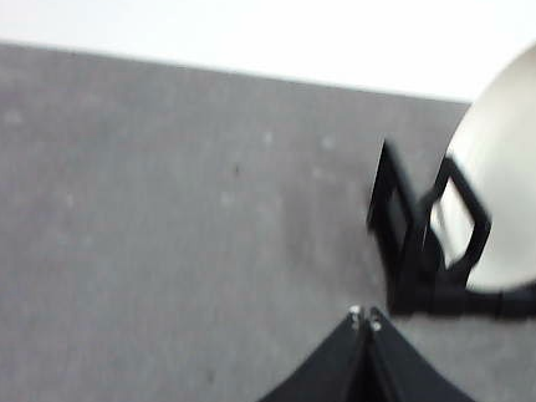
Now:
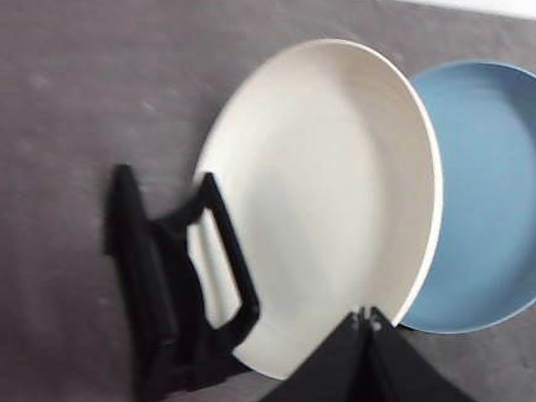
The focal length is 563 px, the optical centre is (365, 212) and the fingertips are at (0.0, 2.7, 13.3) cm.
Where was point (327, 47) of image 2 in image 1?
out of view
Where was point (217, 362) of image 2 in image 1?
[453, 293]
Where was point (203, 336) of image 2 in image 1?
[440, 274]
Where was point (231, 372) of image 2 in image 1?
[465, 301]
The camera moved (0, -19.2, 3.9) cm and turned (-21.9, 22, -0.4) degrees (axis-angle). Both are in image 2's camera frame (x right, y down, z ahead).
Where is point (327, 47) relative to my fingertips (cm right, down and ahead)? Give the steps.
Match in image 1: out of view, so can't triangulate
Estimated depth: about 34.6 cm
Right of the camera = (x - centre x) * depth / focal length = (327 - 365) * 34.6 / 563 = -2.3 cm
Down from the camera = (y - centre y) * depth / focal length = (47 - 212) * 34.6 / 563 = -10.1 cm
From the fingertips = (right, down, depth) - fingertips = (-2.3, -10.1, 34.6) - (0.0, 2.7, 13.3) = (-2.3, -12.8, 21.3) cm
If I closed now, would that point be between the fingertips? no
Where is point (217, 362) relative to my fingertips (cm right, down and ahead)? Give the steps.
Match in image 1: (453, 293)
Lens distortion: small
Without the rotation = (453, 293) rotated by (21.9, -22, 0.4) degrees = (231, 71)
Shift in y = 71 - 362 = -291 px
Pixels from centre = 71 - 212 = -141 px
Depth = (focal length * move down - pixels from centre * move ahead) / shift = (563 * (-19.2) - (-141) * 3.9) / (-291) = (-10809.6 - (-549.9)) / (-291) = -10259.7 / (-291) = 35.3 cm
Right of the camera = (x - centre x) * depth / focal length = (217 - 365) * 35.3 / 563 = -9.3 cm
Down from the camera = (y - centre y) * depth / focal length = (362 - 212) * 35.3 / 563 = 9.4 cm
From the fingertips = (right, down, depth) - fingertips = (-9.3, 9.4, 35.3) - (0.0, 2.7, 13.3) = (-9.3, 6.7, 22.0) cm
If I closed now, would that point be between the fingertips? no
